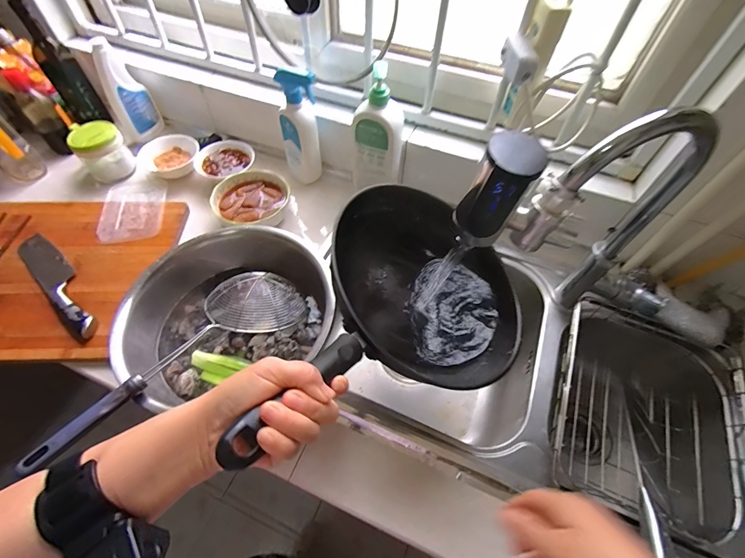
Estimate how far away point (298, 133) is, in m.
0.685
